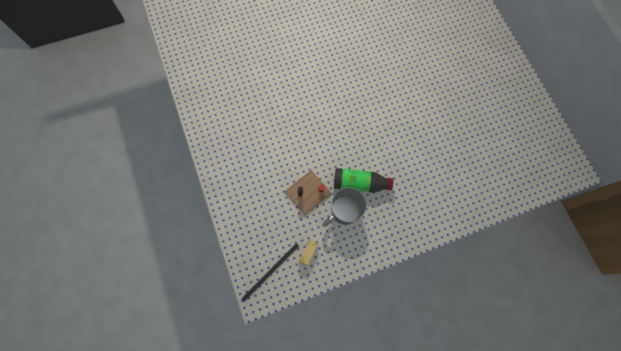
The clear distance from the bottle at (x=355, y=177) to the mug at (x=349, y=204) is 0.010 m.
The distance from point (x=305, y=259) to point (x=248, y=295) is 0.148 m.
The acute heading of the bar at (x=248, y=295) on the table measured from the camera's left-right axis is 46 degrees.
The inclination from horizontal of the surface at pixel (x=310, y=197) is 0 degrees.
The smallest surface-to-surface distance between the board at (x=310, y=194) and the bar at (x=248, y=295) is 0.068 m.
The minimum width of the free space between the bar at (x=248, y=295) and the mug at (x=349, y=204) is 0.072 m.
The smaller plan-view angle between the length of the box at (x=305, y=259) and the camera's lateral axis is 64 degrees.
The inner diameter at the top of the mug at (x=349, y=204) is 0.076 m.
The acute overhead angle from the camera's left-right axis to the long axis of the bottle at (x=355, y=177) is 6 degrees.
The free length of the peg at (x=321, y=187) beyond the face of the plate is 0.024 m.
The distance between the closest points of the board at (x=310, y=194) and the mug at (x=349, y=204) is 0.019 m.
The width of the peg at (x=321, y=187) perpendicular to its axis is 0.014 m.
